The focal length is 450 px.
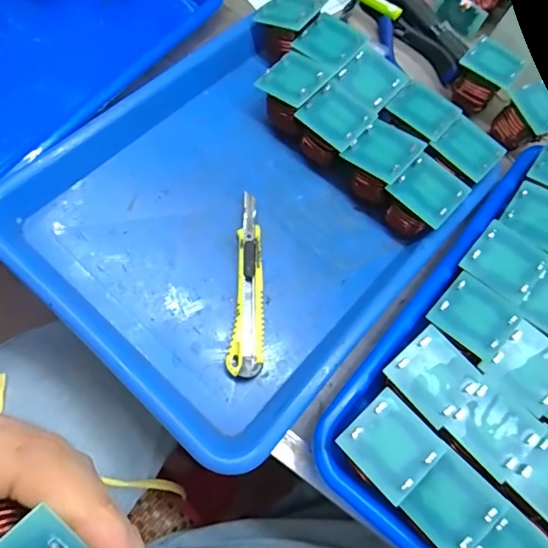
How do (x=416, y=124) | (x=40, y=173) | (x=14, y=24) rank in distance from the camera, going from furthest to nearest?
1. (x=14, y=24)
2. (x=416, y=124)
3. (x=40, y=173)

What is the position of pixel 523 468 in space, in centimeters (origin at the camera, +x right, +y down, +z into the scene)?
(14.6, 11.4, 26.1)

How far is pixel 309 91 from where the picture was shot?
13.42 inches

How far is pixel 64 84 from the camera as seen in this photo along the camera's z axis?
14.37 inches

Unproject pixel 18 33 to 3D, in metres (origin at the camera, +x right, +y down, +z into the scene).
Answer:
(-0.220, -0.208, 0.384)

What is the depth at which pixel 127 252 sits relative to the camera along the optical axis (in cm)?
32.5

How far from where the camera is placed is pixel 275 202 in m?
0.35

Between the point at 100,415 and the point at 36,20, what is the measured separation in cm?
35.5

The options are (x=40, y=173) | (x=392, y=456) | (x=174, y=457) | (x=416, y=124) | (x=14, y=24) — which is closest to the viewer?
(x=392, y=456)

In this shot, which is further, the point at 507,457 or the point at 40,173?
the point at 40,173

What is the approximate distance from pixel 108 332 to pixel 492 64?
0.38m

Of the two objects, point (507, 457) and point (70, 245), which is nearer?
point (507, 457)

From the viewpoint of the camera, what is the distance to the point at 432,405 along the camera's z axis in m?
0.27

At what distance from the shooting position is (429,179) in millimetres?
331

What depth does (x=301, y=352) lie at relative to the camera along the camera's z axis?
0.32m

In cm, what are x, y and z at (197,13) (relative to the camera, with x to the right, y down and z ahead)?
(-6.6, -22.3, 38.4)

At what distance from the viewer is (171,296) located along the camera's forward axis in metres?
0.32

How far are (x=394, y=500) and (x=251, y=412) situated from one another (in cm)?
10.1

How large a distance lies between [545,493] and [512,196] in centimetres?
20.7

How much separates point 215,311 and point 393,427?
0.14 m

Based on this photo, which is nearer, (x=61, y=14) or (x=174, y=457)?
(x=61, y=14)

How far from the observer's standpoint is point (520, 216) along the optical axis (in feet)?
1.10

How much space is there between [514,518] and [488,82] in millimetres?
336
